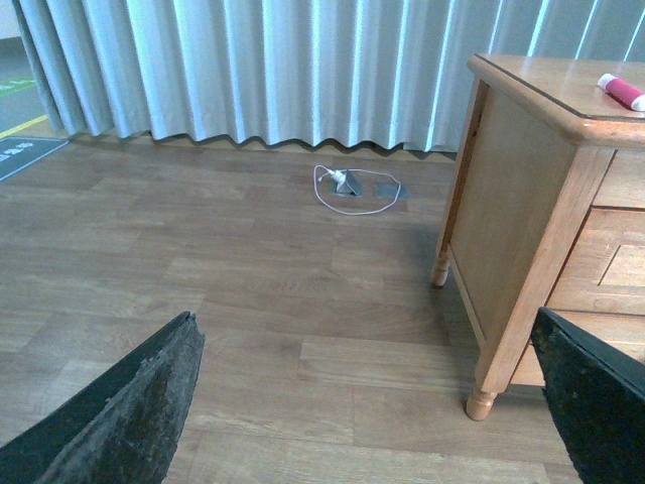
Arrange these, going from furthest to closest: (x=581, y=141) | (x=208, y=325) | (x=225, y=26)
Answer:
(x=225, y=26) > (x=208, y=325) > (x=581, y=141)

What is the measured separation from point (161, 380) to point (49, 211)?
1.48 metres

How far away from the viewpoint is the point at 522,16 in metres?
1.48

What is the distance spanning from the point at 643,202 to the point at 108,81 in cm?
188.5

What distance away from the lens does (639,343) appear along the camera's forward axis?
53.5 cm

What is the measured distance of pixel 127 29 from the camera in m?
1.60

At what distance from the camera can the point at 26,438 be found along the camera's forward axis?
0.200 ft

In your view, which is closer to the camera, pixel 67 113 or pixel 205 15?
pixel 205 15

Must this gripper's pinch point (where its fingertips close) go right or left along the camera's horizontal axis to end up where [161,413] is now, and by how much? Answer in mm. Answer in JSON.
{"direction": "left", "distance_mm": 42}

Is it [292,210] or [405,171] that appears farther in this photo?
[405,171]

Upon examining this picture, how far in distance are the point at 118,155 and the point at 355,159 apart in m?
1.02

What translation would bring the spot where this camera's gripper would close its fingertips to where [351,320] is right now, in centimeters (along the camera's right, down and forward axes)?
(5.4, 14.4, 80.3)

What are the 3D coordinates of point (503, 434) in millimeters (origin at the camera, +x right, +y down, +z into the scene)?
(305, 314, 672)

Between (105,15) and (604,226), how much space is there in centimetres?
185.2

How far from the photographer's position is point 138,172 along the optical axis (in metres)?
1.56

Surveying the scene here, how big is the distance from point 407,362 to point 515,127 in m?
0.47

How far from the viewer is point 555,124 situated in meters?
0.45

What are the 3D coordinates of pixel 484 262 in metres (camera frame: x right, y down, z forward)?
(0.286, 0.026, 0.711)

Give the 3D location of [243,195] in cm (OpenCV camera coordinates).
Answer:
(-28.1, -18.7, 143.1)

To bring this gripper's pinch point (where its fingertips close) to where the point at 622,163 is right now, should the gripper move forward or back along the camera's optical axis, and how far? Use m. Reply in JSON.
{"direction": "forward", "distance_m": 0.283}

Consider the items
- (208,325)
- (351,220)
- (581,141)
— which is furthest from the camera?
(351,220)

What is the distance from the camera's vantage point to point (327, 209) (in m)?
1.36

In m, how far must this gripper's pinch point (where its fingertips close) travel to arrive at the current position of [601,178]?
0.42

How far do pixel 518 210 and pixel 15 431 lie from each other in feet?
2.85

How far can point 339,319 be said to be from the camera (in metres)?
0.91

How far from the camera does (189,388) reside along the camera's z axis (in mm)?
92

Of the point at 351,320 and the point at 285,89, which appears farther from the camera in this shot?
the point at 285,89
